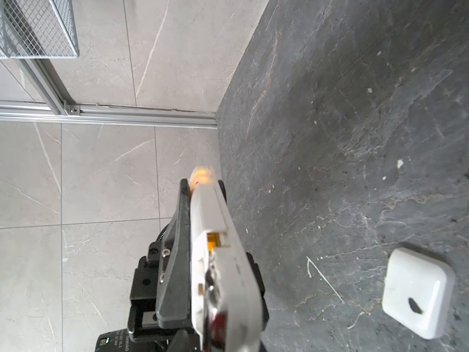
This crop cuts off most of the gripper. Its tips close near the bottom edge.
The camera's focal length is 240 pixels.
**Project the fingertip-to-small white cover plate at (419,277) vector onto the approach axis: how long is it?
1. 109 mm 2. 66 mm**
2

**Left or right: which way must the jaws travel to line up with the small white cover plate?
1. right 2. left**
1

